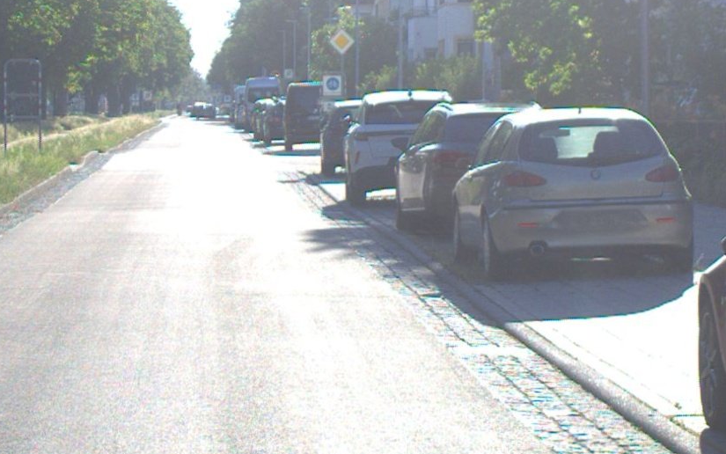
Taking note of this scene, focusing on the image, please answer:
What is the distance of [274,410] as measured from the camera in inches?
583

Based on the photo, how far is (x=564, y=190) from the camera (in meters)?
24.6

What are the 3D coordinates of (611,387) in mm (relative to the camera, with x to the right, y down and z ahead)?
(1336, 861, 16377)

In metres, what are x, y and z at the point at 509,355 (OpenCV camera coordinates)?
(0.88, 0.77, 18.27)

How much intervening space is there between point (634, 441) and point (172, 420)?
2169 millimetres

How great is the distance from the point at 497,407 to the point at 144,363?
9.32 feet

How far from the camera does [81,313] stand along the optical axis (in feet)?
69.2

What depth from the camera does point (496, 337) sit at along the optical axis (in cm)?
1964

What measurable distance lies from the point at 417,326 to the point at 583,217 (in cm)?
465

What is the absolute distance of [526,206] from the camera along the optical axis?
81.2 ft

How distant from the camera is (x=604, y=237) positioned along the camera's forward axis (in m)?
24.5

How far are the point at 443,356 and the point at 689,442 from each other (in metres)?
4.47

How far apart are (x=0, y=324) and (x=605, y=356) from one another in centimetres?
471

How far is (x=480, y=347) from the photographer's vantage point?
18.8 meters

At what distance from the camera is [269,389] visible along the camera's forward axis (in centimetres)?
1585

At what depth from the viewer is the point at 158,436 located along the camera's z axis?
13564mm

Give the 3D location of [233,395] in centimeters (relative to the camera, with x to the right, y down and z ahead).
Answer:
(-67, 86, 1560)
